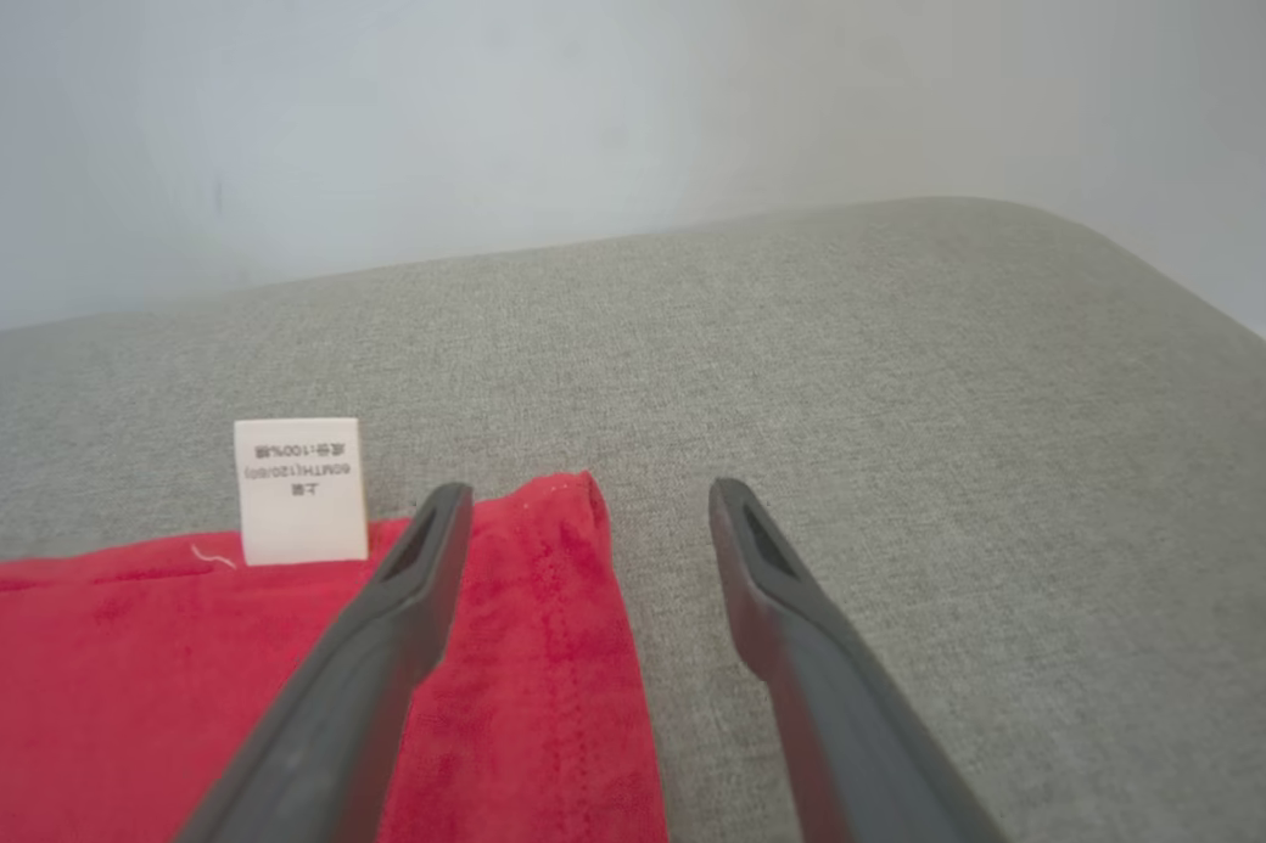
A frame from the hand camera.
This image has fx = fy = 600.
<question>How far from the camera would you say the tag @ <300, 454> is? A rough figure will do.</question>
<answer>13 cm.</answer>
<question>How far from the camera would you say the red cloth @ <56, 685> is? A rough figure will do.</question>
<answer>12 cm.</answer>
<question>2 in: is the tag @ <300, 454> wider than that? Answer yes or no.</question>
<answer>No.</answer>
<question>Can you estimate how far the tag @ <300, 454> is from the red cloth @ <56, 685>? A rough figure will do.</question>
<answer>7 cm.</answer>
